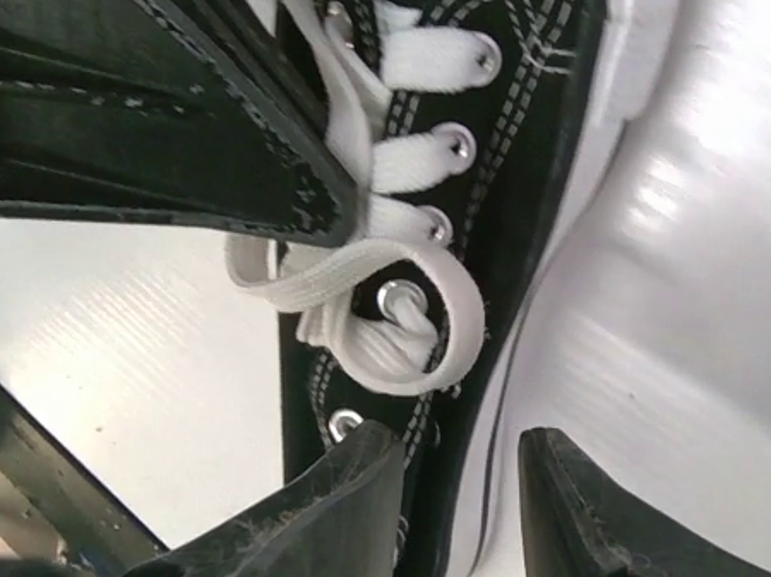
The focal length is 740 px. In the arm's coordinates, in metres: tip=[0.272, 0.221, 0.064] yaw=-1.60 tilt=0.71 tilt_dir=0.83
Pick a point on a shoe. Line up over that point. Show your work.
Shoe: pixel (494, 38)
Spot straight below the gripper: (573, 343)
Error right in the image ≈ 0.000 m
Error up in the image ≈ 0.074 m
Image right, in the arm's axes = (cos(yaw), sin(yaw)) = (cos(-1.60), sin(-1.60)) = (-0.029, -1.000)
Image up, in the arm's axes = (-sin(yaw), cos(yaw)) = (1.000, -0.029)
Move = error right × image right + error up × image up = 0.000 × (-0.029, -1.000) + 0.074 × (1.000, -0.029) = (0.074, -0.002) m
Target = tip + move = (0.272, 0.221) + (0.074, -0.002) = (0.346, 0.219) m
Distance to move = √(0.074² + (-0.002)²) = 0.074 m
Lined up already (within 0.02 m)? 0.074 ≥ 0.02, so no
